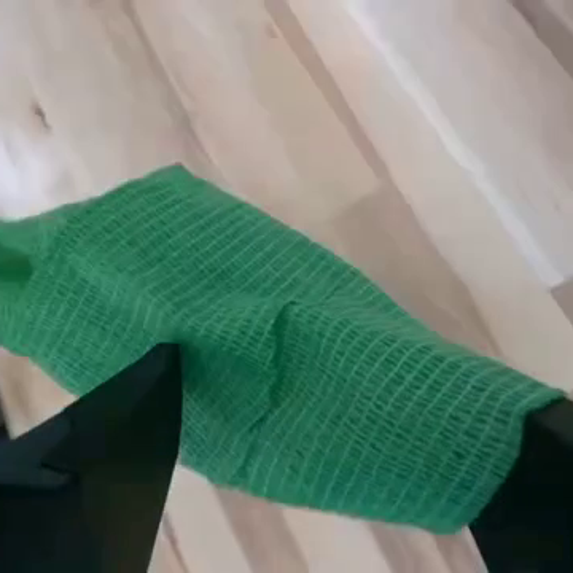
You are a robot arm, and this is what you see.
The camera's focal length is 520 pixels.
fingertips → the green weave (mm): 21
